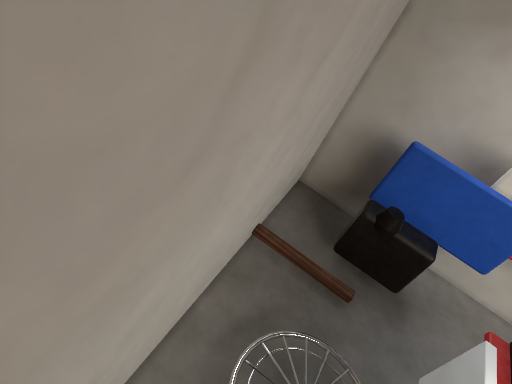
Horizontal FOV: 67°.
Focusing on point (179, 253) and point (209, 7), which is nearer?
point (209, 7)

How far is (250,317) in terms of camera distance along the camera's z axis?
2.300 meters

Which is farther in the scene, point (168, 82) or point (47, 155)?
point (168, 82)

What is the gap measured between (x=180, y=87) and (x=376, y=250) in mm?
2308

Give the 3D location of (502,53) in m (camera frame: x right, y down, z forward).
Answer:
(1.472, -0.827, 2.305)

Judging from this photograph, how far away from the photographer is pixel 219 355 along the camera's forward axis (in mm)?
2072

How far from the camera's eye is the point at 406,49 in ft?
8.317

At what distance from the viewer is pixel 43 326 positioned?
2.106 feet

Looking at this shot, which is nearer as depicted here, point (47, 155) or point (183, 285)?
point (47, 155)

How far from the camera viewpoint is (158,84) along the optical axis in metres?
0.497

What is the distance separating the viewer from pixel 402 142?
283.8 cm

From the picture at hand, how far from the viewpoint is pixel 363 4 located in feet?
4.241

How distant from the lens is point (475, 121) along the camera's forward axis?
8.354 feet

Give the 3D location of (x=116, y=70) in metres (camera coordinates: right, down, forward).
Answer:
(-0.148, -0.129, 0.409)

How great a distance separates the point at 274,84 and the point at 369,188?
2.370 m

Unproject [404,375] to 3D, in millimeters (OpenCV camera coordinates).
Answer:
(929, 1148, 2415)

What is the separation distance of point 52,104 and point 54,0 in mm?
97

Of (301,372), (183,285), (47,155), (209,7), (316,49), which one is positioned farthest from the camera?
(301,372)

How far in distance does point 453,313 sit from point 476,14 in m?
2.108

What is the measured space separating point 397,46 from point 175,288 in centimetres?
211.7

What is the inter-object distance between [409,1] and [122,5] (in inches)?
99.18

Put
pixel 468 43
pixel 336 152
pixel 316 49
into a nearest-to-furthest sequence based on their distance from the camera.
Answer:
pixel 316 49 < pixel 468 43 < pixel 336 152

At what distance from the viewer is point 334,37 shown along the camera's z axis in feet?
3.990
